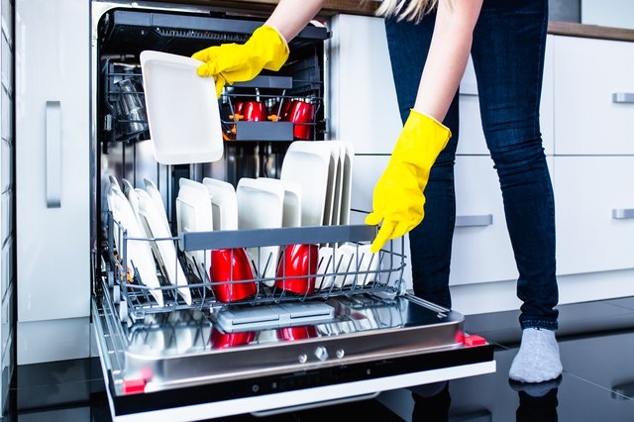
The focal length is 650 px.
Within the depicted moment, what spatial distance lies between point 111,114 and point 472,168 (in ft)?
2.88

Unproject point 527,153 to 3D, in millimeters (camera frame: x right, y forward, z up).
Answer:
(397, 1234, 109)

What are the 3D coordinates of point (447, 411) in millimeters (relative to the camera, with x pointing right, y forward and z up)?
(220, 1105, -339)

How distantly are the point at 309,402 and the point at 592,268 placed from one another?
131 centimetres

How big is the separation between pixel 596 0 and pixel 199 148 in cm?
210

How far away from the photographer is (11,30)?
4.10ft

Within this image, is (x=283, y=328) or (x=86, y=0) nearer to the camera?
(x=283, y=328)

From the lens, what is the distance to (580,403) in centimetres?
113

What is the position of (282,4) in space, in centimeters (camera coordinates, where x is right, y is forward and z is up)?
(-6, 124, 39)

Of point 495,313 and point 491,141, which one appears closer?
point 491,141

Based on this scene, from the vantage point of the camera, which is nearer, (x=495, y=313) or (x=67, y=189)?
(x=67, y=189)

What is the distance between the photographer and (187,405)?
72cm

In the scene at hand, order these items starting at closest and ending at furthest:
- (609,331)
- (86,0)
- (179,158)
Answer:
(179,158), (86,0), (609,331)

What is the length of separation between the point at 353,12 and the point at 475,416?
0.90 meters

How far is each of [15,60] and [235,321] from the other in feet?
2.50

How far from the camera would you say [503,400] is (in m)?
1.15

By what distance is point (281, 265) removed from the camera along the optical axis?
1046 millimetres

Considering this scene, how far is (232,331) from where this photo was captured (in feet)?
2.85

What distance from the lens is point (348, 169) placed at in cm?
124

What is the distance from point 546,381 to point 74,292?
94 centimetres

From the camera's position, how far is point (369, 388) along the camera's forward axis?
812 mm

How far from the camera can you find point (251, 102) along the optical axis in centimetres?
142

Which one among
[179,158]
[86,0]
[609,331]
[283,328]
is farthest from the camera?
[609,331]
